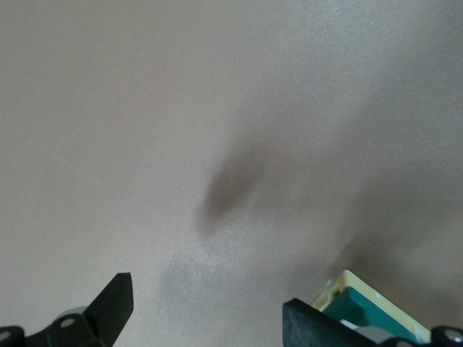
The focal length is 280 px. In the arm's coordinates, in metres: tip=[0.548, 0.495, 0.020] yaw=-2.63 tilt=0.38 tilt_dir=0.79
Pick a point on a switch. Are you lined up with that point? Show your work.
Switch: at (362, 304)
Where the gripper would land: (226, 261)
Offset right in the picture ≈ 0.080 m
Offset up in the picture ≈ 0.001 m
Picture right, in the arm's axes = (cos(yaw), sin(yaw)) = (cos(-2.63), sin(-2.63)) = (-0.872, -0.490)
Picture up, in the arm's axes = (-sin(yaw), cos(yaw)) = (0.490, -0.872)
Move = offset right × picture right + offset up × picture up = 0.080 × (-0.872, -0.490) + 0.001 × (0.490, -0.872) = (-0.069, -0.040) m
Target = tip + move = (0.548, 0.495) + (-0.069, -0.040) = (0.479, 0.455) m
Distance to move = √((-0.069)² + (-0.040)²) = 0.080 m
Lined up (within 0.02 m)? 0.080 ≥ 0.02, so no
